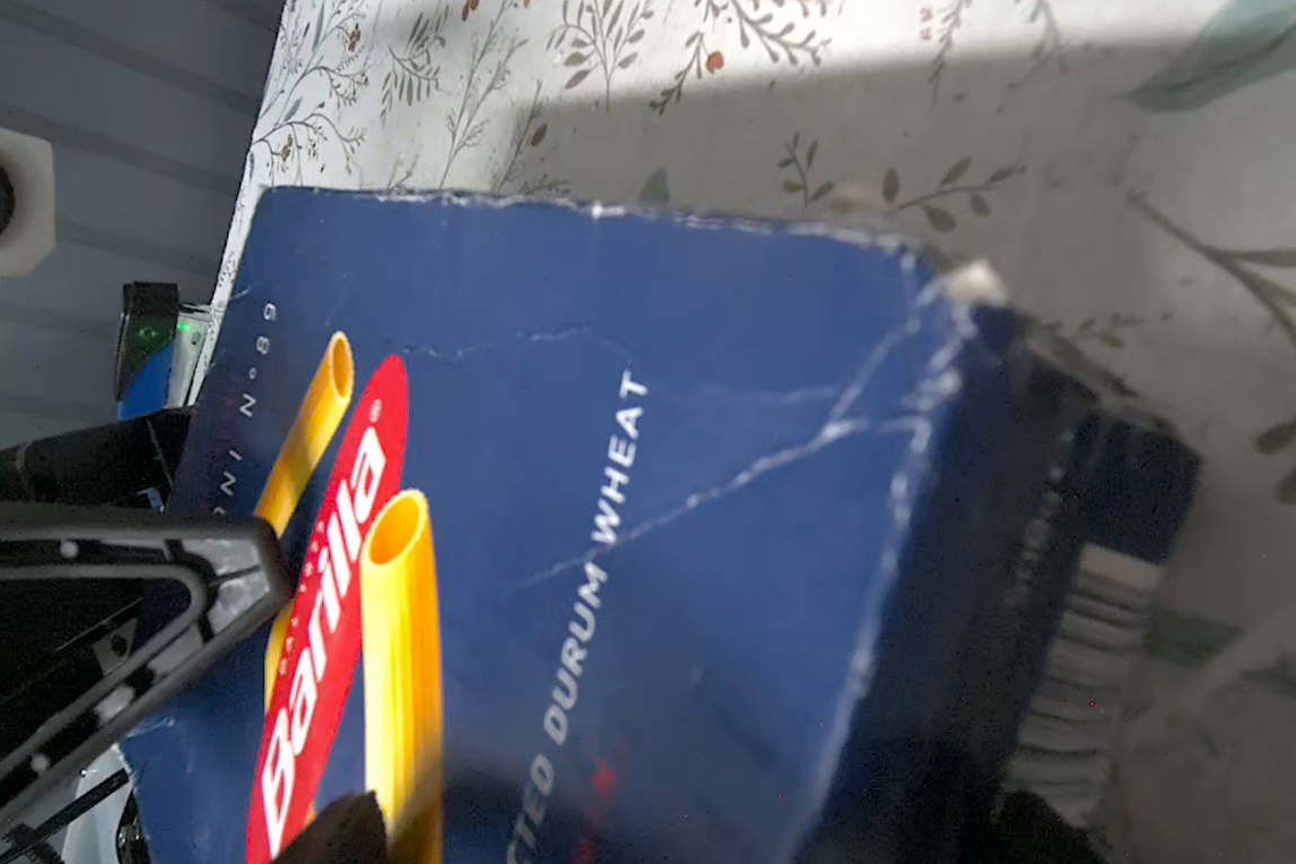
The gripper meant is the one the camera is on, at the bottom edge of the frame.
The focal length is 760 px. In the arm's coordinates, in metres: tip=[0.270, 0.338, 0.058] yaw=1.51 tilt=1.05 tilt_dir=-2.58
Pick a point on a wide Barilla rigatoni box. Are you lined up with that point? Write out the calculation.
Wide Barilla rigatoni box: at (675, 480)
Going straight down, the gripper lands at: (677, 834)
Gap right in the image ≈ 0.026 m
Gap up in the image ≈ 0.034 m
Image right, in the arm's axes = (cos(yaw), sin(yaw)) = (cos(1.51), sin(1.51)) = (0.061, 0.998)
Image up, in the arm's axes = (-sin(yaw), cos(yaw)) = (-0.998, 0.061)
Move = gap right × image right + gap up × image up = 0.026 × (0.061, 0.998) + 0.034 × (-0.998, 0.061) = (-0.032, 0.028) m
New position = tip + move = (0.270, 0.338) + (-0.032, 0.028) = (0.238, 0.366) m
Length of the move = √((-0.032)² + 0.028²) = 0.043 m
Lined up (within 0.02 m)? 0.043 ≥ 0.02, so no
